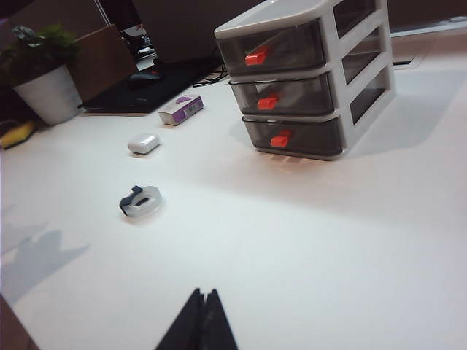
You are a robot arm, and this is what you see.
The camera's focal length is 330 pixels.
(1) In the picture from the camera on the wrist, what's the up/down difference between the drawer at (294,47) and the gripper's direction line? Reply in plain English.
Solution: In the tool frame, the drawer at (294,47)'s up/down displacement from the approach line is 1.9cm up.
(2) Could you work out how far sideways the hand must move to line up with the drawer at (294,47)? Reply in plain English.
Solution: Measured sideways from the fingers, the position of the drawer at (294,47) is 5.7cm to the right.
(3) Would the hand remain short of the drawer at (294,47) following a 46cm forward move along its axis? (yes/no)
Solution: no
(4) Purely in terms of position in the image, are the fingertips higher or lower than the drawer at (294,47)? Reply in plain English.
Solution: In the image, the fingertips appear lower than the drawer at (294,47).
